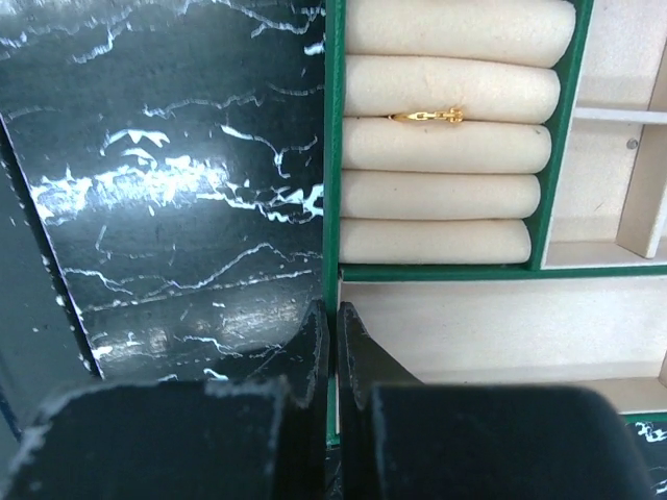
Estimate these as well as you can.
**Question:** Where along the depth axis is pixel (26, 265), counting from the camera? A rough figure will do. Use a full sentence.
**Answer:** The distance between the lens and pixel (26, 265) is 25 cm.

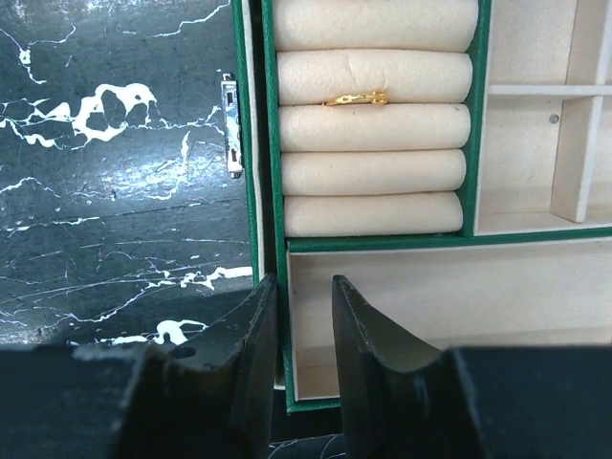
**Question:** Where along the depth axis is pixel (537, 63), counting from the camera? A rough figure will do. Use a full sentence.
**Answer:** The distance between the lens and pixel (537, 63) is 16 cm.

